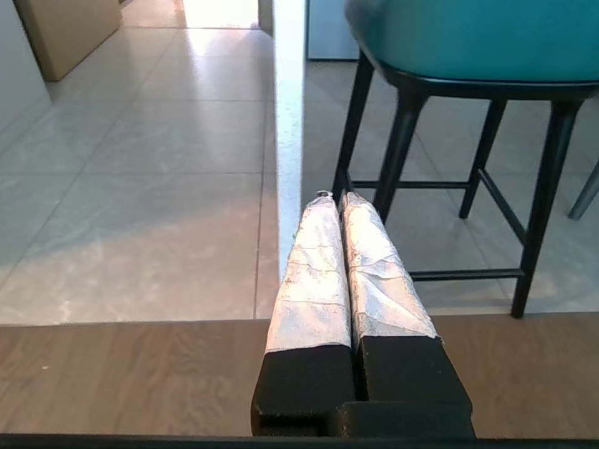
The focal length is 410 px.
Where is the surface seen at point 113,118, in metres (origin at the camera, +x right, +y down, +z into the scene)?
(-0.778, -0.446, 1.705)

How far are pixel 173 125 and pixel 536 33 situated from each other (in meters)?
1.42

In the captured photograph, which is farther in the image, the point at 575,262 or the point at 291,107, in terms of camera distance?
the point at 575,262

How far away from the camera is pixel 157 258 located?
3.506 feet

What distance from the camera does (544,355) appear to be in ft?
2.84

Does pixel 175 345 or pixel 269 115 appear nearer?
pixel 175 345

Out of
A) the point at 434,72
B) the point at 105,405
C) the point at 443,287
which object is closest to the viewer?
the point at 434,72

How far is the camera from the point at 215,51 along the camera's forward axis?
2396mm

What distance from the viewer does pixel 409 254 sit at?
43.54 inches

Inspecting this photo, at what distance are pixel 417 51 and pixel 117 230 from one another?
36.78 inches

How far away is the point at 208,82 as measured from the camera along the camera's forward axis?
6.634 feet

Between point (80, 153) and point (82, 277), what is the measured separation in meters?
0.66

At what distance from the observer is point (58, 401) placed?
2.529 ft

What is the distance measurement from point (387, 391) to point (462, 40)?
0.57 metres

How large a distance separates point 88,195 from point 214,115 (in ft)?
2.19

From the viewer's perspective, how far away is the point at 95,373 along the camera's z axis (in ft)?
2.68

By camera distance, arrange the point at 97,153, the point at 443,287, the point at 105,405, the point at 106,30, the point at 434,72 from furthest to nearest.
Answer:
the point at 106,30 → the point at 97,153 → the point at 443,287 → the point at 105,405 → the point at 434,72

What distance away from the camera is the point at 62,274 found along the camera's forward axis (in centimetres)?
102.0

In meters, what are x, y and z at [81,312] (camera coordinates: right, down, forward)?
(-0.500, 0.203, 0.929)

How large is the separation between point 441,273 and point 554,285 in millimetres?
381

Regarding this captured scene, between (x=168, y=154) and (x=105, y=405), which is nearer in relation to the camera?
(x=105, y=405)

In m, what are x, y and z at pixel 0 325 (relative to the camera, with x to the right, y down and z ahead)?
(-0.665, 0.226, 0.898)

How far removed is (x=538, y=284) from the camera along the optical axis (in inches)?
40.24
